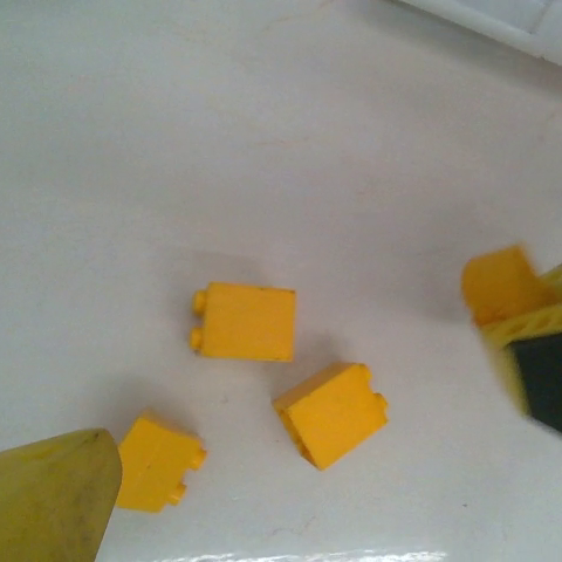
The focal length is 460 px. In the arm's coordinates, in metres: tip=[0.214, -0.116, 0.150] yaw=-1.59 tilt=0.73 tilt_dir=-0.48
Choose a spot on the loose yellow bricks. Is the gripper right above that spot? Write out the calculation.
Loose yellow bricks: pixel (247, 322)
Where the gripper would land: (241, 405)
Error right in the picture ≈ -0.004 m
Error up in the picture ≈ 0.036 m
Picture right, in the arm's axes = (cos(yaw), sin(yaw)) = (cos(-1.59), sin(-1.59)) = (-0.019, -1.000)
Picture up, in the arm's axes = (-sin(yaw), cos(yaw)) = (1.000, -0.019)
Move = error right × picture right + error up × picture up = -0.004 × (-0.019, -1.000) + 0.036 × (1.000, -0.019) = (0.036, 0.003) m
Target = tip + move = (0.214, -0.116) + (0.036, 0.003) = (0.250, -0.113) m
Length of the move = √(0.036² + 0.003²) = 0.036 m
Lined up (within 0.02 m)? 0.036 ≥ 0.02, so no
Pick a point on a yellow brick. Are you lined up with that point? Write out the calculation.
Yellow brick: pixel (502, 285)
Where the gripper would land: (241, 405)
Error right in the picture ≈ 0.100 m
Error up in the picture ≈ 0.052 m
Picture right, in the arm's axes = (cos(yaw), sin(yaw)) = (cos(-1.59), sin(-1.59)) = (-0.019, -1.000)
Picture up, in the arm's axes = (-sin(yaw), cos(yaw)) = (1.000, -0.019)
Move = error right × picture right + error up × picture up = 0.100 × (-0.019, -1.000) + 0.052 × (1.000, -0.019) = (0.050, -0.101) m
Target = tip + move = (0.214, -0.116) + (0.050, -0.101) = (0.264, -0.217) m
Length of the move = √(0.050² + (-0.101)²) = 0.113 m
Lined up (within 0.02 m)? 0.113 ≥ 0.02, so no
